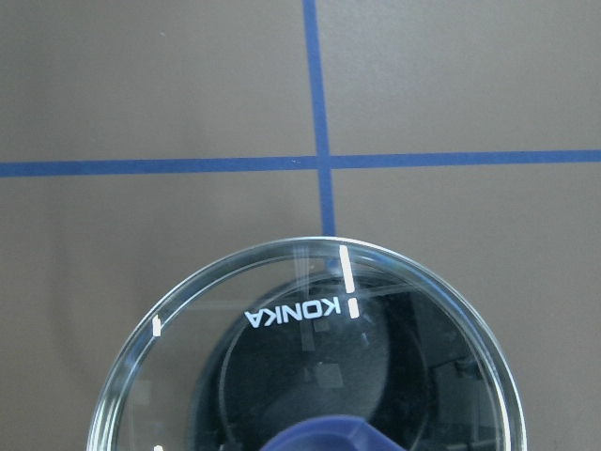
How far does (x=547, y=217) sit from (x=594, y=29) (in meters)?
0.168

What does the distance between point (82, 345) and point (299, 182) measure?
186mm

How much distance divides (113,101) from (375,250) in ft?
0.714

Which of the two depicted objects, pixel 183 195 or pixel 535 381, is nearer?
pixel 183 195

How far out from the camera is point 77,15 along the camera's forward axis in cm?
30.9

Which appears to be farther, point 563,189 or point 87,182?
point 563,189

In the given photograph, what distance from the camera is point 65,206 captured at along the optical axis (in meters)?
0.299

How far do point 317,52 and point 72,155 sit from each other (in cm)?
19.2

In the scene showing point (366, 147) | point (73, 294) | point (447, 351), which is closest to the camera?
point (447, 351)

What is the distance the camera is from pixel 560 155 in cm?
35.1

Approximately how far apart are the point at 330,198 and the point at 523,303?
0.562ft

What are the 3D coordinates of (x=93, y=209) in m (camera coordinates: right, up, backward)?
(-0.143, 0.012, -0.301)

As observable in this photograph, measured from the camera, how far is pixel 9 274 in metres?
0.291

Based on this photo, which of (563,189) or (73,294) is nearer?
(73,294)

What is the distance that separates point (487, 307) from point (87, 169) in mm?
310

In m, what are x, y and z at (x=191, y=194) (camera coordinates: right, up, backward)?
(-0.078, 0.024, -0.310)

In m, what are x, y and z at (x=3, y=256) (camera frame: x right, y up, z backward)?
(-0.199, -0.019, -0.291)

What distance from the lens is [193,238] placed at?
1.012 ft

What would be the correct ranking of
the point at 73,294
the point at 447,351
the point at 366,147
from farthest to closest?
1. the point at 366,147
2. the point at 73,294
3. the point at 447,351

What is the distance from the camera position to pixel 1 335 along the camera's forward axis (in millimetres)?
287

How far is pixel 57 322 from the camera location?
29.3cm

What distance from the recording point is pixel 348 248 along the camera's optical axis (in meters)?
0.217

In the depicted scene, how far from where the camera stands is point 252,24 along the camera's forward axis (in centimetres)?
32.5
